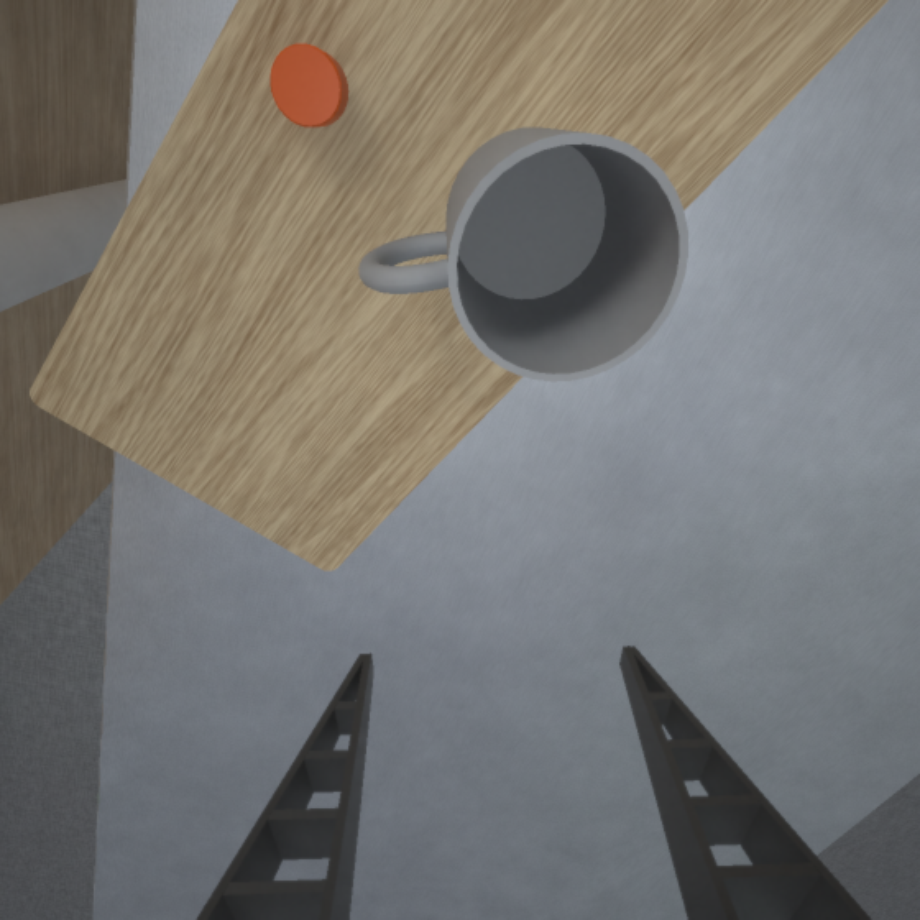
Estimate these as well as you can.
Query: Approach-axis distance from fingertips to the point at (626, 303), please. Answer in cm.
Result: 13.4 centimetres
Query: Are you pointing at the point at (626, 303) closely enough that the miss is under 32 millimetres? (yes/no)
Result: no
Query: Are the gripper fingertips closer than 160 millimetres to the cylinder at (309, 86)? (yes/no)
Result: no
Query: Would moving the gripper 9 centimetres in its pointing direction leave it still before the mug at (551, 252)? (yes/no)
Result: yes
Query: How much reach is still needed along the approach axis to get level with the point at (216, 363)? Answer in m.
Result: 0.207 metres
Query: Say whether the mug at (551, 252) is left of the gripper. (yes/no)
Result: no
